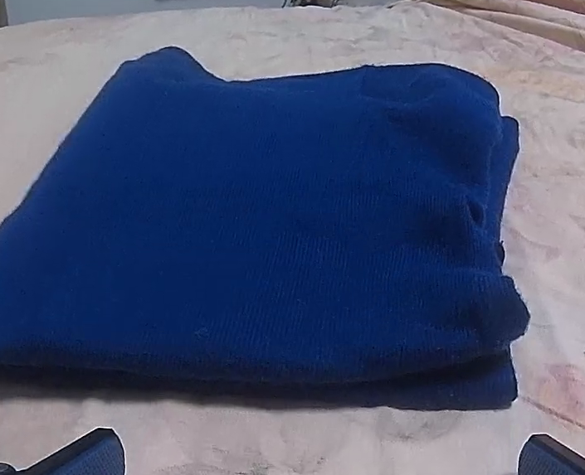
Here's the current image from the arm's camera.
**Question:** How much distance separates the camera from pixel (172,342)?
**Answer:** The camera is 18.0 cm from pixel (172,342).

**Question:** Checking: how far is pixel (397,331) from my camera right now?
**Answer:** Close to 18.0 cm.

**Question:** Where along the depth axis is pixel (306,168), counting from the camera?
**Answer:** 25.6 cm.

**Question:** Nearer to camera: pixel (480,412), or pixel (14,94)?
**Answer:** Pixel (480,412) is closest.

